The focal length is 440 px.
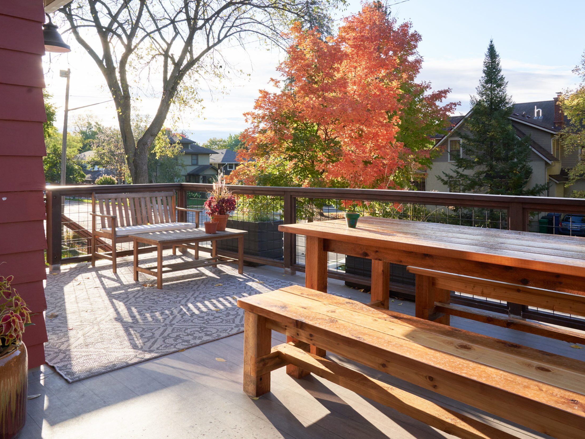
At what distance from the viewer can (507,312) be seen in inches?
132

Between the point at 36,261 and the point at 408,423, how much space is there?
7.13ft

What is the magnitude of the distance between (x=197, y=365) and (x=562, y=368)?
1.90 m

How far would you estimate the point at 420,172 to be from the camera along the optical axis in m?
15.6

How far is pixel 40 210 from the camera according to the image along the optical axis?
8.22 ft

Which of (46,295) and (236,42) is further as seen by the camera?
(236,42)

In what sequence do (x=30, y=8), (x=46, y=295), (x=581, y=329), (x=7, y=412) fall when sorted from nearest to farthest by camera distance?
(x=7, y=412) < (x=30, y=8) < (x=581, y=329) < (x=46, y=295)

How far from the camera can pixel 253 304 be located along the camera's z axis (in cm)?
214

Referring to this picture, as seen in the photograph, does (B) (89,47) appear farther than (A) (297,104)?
Yes

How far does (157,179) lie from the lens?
1205 inches

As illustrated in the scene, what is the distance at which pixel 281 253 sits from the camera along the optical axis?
5.31 m

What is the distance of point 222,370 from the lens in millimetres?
2532

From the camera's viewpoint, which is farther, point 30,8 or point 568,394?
point 30,8

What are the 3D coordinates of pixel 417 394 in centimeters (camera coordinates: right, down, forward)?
(65, 92, 230)

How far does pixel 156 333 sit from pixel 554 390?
2580 millimetres

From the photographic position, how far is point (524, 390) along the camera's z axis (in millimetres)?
1295

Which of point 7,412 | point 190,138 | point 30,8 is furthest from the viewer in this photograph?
point 190,138

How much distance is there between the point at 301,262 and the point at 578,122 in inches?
799

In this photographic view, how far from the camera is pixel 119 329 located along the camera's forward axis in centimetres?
324

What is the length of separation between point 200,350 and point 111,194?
3214 mm

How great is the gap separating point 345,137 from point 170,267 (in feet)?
17.1

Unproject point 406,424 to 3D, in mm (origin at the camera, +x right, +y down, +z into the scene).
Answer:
(519, 930, 1992)

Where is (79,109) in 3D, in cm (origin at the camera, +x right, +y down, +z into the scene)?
(-1013, -520, 2077)
